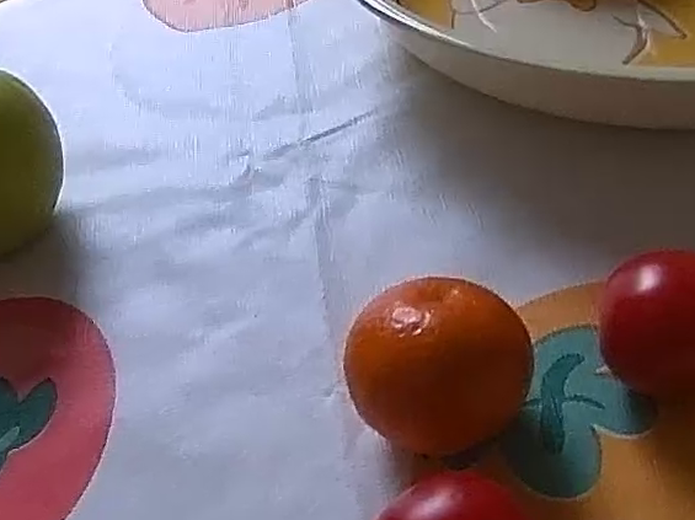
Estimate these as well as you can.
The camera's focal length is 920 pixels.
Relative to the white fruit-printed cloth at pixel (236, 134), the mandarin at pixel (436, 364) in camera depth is closer.
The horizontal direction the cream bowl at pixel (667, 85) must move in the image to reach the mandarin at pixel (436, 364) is left.
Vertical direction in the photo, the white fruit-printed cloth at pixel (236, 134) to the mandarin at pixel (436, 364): down.
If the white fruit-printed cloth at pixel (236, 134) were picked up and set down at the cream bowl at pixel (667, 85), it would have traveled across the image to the right.
